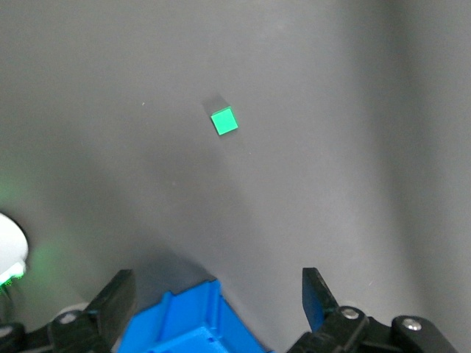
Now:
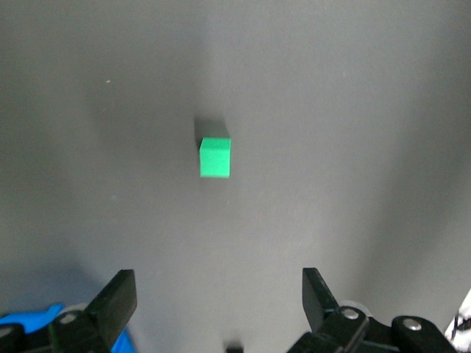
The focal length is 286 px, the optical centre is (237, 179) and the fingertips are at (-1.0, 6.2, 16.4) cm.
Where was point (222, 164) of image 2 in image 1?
[230, 120]
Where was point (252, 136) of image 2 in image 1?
[243, 97]
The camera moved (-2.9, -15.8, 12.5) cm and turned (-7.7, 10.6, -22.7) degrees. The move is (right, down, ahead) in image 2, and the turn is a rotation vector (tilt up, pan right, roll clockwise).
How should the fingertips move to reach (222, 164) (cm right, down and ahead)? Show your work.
Same point in image 1: (230, 120)
Lens distortion: small
With the camera's turn undone = (230, 120) rotated by (7.7, -10.6, 22.7) degrees = (209, 70)
Shift in y = 70 − 164 = -94 px
Pixels from centre = 70 − 179 = -109 px
Depth = (focal length × move down − pixels from centre × move ahead) / shift = (286 × (-15.8) − (-109) × 12.5) / (-94) = (-4518.8 − (-1362.5)) / (-94) = -3156.3 / (-94) = 33.6 cm
Right of the camera = (x − centre x) × depth / focal length = (222 − 237) × 33.6 / 286 = -1.8 cm
Down from the camera = (y − centre y) × depth / focal length = (164 − 179) × 33.6 / 286 = -1.8 cm
Offset = (right, down, depth) − fingertips = (-1.8, -1.8, 33.6) − (-1.0, 6.2, 16.4) = (-0.8, -8.0, 17.2) cm
If I closed now, would that point be between the fingertips? no
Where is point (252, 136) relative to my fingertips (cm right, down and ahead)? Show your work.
Same point in image 1: (243, 97)
Lens distortion: small
With the camera's turn undone = (243, 97) rotated by (7.7, -10.6, 22.7) degrees = (231, 53)
Shift in y = 53 − 136 = -83 px
Pixels from centre = 53 − 179 = -126 px
Depth = (focal length × move down − pixels from centre × move ahead) / shift = (286 × (-15.8) − (-126) × 12.5) / (-83) = (-4518.8 − (-1575)) / (-83) = -2943.8 / (-83) = 35.5 cm
Right of the camera = (x − centre x) × depth / focal length = (252 − 237) × 35.5 / 286 = 1.9 cm
Down from the camera = (y − centre y) × depth / focal length = (136 − 179) × 35.5 / 286 = -5.3 cm
Offset = (right, down, depth) − fingertips = (1.9, -5.3, 35.5) − (-1.0, 6.2, 16.4) = (2.9, -11.5, 19.1) cm
If I closed now, would that point be between the fingertips? no
